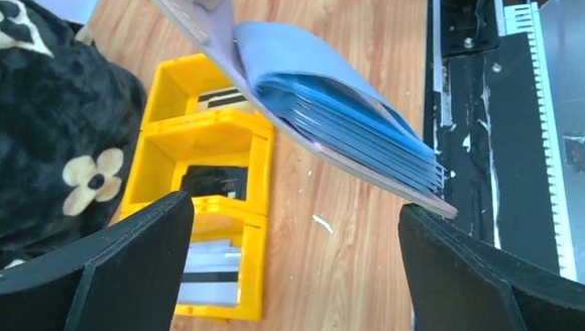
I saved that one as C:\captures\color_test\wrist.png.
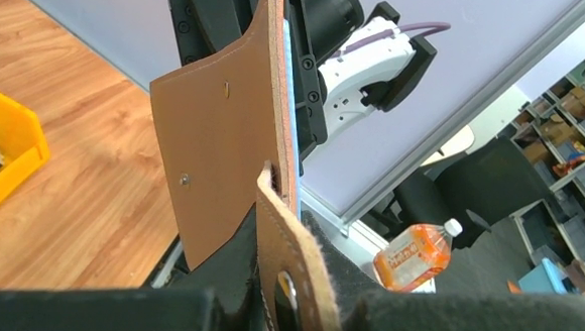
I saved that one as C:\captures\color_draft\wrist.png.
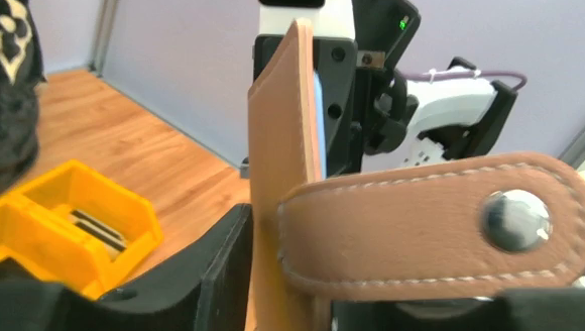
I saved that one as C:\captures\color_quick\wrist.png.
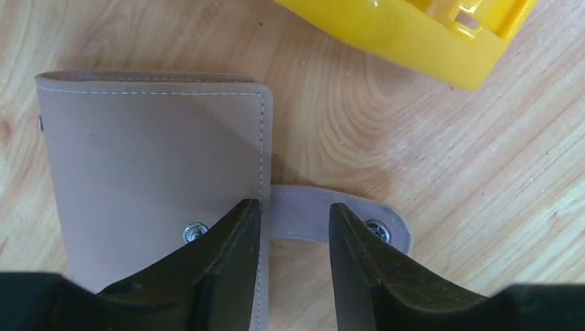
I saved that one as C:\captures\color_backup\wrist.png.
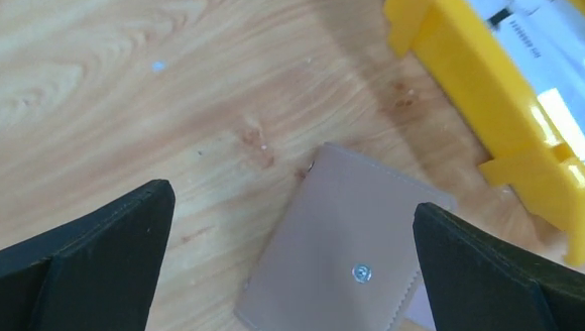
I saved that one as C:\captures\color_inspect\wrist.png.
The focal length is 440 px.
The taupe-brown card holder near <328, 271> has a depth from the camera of 21.5 cm.
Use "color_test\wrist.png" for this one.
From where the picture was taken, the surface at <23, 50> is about 52.4 cm away.
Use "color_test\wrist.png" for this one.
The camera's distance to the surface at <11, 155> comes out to 52.0 cm.
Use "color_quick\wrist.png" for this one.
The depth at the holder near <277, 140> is 12.7 cm.
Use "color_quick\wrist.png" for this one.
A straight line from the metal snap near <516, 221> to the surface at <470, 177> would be 0.9 cm long.
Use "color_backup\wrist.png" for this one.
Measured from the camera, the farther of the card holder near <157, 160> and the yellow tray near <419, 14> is the card holder.
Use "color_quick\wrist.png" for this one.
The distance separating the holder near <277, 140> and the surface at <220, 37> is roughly 89.4 cm.
